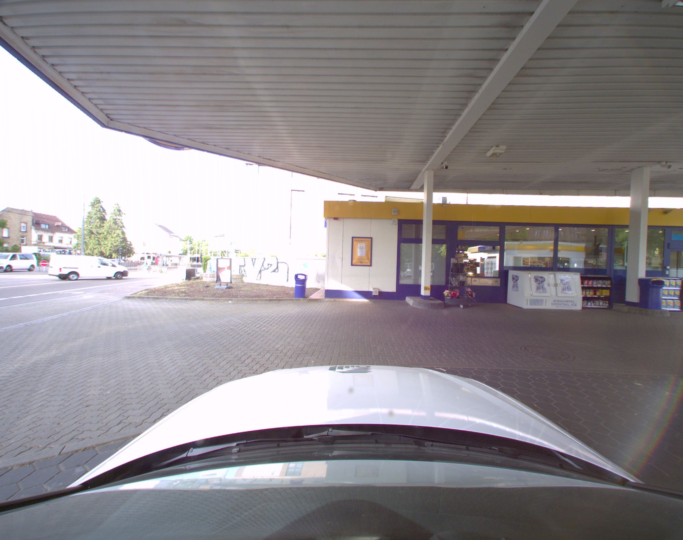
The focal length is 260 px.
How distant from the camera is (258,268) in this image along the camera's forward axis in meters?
17.6

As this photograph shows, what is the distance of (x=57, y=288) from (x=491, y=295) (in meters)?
22.8

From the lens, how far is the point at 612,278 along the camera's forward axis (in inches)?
358

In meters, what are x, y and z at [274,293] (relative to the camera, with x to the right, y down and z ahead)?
(-3.03, 1.05, 10.80)

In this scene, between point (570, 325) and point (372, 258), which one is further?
point (372, 258)

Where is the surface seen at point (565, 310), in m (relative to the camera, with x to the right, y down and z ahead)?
(6.97, 1.31, 8.11)

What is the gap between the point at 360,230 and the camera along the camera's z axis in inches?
369

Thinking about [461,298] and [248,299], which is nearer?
[461,298]

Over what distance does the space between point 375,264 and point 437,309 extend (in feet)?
8.99

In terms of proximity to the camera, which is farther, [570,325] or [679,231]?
[679,231]

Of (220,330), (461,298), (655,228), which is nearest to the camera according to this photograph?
(220,330)

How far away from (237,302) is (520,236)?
528 inches

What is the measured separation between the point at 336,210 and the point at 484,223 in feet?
17.6

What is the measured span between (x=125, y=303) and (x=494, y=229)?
15.1 m

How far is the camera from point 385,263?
934 cm

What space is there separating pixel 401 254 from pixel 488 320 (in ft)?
12.3

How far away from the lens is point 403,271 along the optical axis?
938cm

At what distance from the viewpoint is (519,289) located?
8.50m

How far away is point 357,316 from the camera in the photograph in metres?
6.99

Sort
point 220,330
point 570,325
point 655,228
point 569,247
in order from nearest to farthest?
point 220,330 → point 570,325 → point 655,228 → point 569,247

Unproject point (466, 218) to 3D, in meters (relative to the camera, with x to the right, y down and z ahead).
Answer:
(4.30, -1.75, 9.14)

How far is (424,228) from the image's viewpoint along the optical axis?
8482 millimetres

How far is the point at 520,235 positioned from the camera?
485 inches
